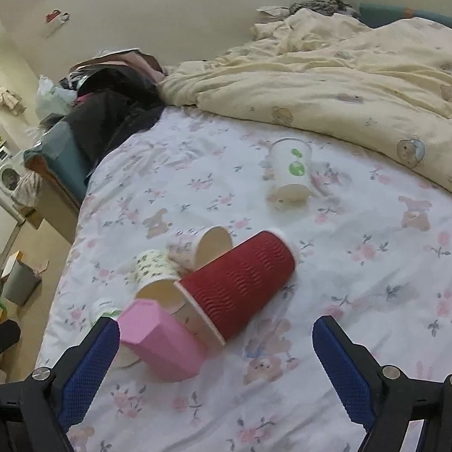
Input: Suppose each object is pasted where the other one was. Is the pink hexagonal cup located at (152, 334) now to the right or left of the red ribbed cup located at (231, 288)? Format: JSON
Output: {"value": "right"}
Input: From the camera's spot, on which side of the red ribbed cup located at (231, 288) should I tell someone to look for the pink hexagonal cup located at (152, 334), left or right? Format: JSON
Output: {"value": "left"}
